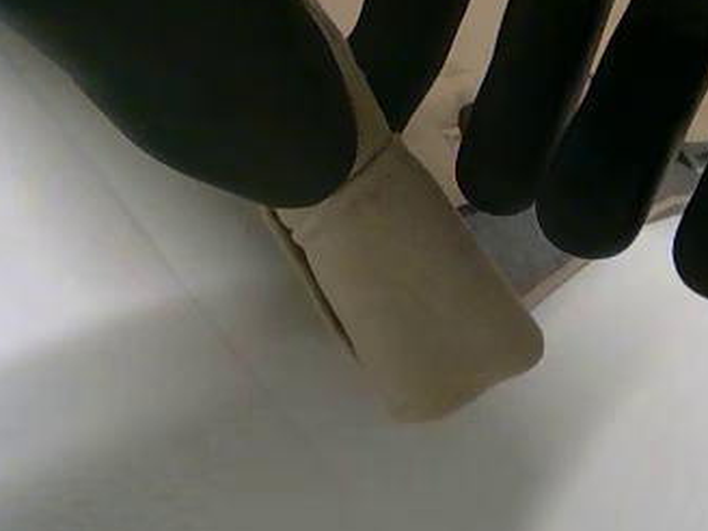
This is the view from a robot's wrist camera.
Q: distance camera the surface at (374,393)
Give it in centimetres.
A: 19.7 cm
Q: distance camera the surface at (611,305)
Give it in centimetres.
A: 26.0 cm
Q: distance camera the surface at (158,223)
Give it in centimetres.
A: 20.0 cm
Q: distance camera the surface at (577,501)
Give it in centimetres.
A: 20.2 cm
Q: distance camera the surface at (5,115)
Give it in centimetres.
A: 20.1 cm
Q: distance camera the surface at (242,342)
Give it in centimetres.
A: 19.1 cm
